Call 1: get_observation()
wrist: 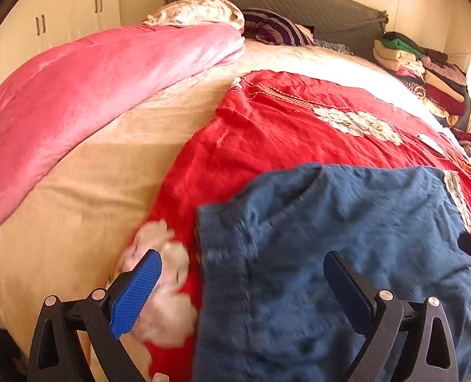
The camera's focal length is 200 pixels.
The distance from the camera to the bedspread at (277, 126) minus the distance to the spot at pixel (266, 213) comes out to 10 centimeters.
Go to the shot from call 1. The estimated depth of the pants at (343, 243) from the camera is 16 centimeters.
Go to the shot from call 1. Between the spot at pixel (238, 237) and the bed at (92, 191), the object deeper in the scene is the bed at (92, 191).
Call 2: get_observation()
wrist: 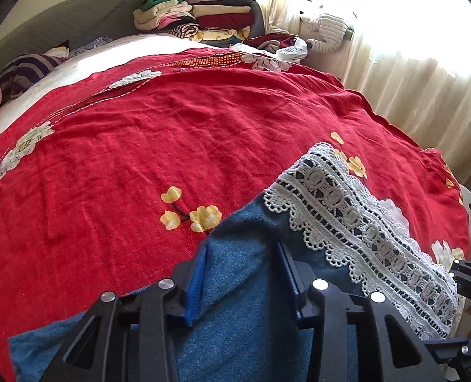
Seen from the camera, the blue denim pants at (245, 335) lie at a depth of 8 centimeters.
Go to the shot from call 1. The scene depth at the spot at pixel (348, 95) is 42 centimeters.
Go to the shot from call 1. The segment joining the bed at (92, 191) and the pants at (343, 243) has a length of 30 centimeters.
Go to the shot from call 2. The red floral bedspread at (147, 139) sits 18 centimeters from the camera.
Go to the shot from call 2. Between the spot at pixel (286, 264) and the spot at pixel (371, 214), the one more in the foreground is the spot at pixel (286, 264).
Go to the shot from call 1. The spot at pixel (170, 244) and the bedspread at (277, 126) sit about 21 centimeters from each other.
